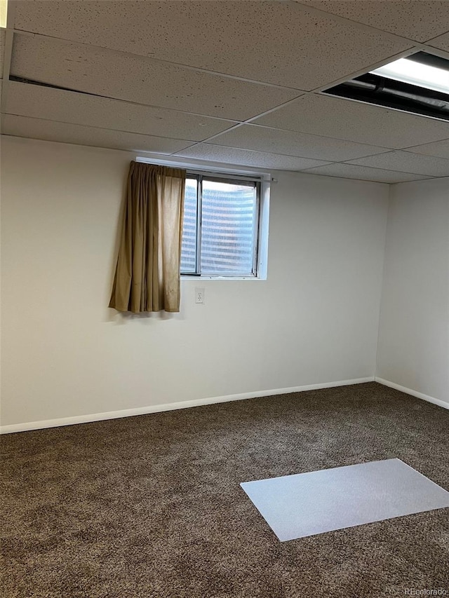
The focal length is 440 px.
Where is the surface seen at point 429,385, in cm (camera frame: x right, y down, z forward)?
(207, 88, 444)

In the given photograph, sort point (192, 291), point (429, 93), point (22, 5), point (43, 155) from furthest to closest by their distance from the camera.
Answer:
point (192, 291) > point (43, 155) > point (429, 93) > point (22, 5)

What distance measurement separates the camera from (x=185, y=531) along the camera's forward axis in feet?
7.62

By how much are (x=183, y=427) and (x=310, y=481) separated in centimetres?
118

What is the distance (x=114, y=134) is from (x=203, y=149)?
2.24 feet

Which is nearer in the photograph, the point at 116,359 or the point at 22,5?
the point at 22,5

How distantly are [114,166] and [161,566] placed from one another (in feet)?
9.23

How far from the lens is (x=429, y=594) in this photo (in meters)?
1.94

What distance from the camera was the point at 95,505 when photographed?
2.52 meters

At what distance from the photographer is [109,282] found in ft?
11.9

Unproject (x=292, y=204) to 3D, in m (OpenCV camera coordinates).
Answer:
(0.67, -0.93, 4.30)

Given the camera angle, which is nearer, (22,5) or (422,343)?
(22,5)

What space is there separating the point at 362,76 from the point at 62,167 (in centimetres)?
234

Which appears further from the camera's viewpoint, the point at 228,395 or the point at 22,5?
the point at 228,395

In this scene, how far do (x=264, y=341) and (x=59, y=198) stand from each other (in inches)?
89.7

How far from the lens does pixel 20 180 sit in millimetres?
3234

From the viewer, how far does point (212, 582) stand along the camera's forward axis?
198 cm

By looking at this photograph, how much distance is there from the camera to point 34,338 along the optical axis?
343 centimetres

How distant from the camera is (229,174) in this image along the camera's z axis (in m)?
4.03

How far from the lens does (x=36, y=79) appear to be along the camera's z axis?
6.27ft

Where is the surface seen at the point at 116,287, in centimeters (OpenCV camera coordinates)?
(-88, -10, 358)

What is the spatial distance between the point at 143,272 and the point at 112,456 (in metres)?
1.44

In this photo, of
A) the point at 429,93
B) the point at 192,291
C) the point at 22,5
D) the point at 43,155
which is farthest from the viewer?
the point at 192,291
